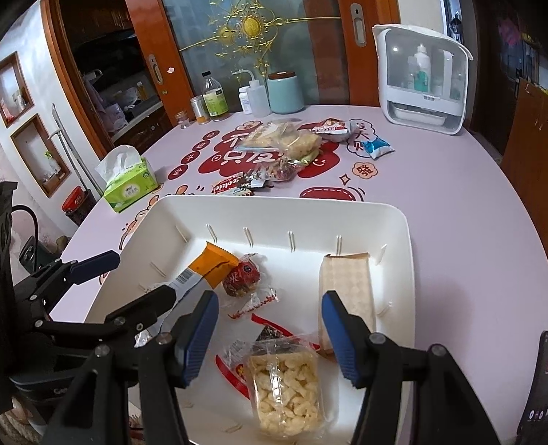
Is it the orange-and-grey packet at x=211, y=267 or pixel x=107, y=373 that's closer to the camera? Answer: Pixel x=107, y=373.
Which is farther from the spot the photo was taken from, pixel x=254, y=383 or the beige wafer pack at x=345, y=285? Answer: The beige wafer pack at x=345, y=285.
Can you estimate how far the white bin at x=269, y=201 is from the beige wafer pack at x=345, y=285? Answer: About 125 millimeters.
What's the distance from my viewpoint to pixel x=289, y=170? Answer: About 396 millimeters.
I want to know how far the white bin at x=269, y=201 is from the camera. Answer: About 245 millimeters.
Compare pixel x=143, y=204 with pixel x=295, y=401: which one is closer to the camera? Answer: Pixel x=295, y=401.
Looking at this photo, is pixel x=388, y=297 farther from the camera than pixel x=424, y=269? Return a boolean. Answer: False
